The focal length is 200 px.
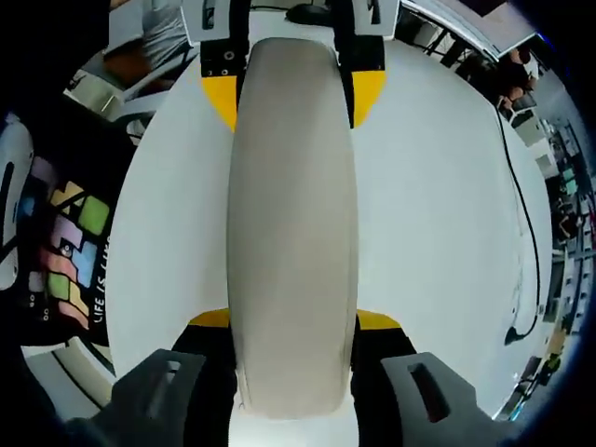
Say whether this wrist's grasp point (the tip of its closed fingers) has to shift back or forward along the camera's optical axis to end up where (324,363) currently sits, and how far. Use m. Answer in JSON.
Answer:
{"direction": "back", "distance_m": 0.055}

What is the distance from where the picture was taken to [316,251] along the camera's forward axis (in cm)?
7.8

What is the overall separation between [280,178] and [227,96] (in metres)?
0.066

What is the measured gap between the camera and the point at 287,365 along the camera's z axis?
0.072m

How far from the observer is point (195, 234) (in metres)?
0.136

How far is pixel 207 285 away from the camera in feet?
0.428

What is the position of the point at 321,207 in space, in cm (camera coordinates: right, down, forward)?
(1.1, -0.6, 8.0)

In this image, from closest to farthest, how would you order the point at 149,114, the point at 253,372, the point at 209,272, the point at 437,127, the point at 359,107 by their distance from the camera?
the point at 253,372 < the point at 359,107 < the point at 209,272 < the point at 437,127 < the point at 149,114

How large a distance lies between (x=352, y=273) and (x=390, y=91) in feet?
0.737

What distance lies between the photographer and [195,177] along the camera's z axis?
14.4cm

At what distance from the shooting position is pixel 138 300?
0.399 ft

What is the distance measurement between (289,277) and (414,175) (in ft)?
0.519

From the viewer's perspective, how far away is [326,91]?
0.087 m

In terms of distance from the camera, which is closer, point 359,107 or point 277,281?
point 277,281

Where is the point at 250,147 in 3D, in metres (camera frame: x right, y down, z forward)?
(-0.019, -0.032, 0.080)

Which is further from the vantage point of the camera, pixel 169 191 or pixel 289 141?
pixel 169 191

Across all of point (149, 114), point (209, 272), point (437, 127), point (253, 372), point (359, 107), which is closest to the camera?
point (253, 372)

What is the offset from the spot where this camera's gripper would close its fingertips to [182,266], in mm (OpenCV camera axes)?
(-98, -21, 4)

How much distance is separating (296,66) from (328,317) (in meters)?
0.132

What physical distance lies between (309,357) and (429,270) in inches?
5.41

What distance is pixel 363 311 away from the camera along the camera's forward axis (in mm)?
95

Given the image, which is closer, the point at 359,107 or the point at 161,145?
the point at 359,107

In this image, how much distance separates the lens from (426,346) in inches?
5.20

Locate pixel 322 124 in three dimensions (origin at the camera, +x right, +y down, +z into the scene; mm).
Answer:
(13, -46, 84)

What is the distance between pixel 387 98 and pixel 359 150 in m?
0.096

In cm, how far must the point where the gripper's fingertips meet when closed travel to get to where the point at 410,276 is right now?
8.9

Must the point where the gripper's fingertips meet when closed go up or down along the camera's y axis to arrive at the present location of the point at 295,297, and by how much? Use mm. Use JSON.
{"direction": "up", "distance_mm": 25}
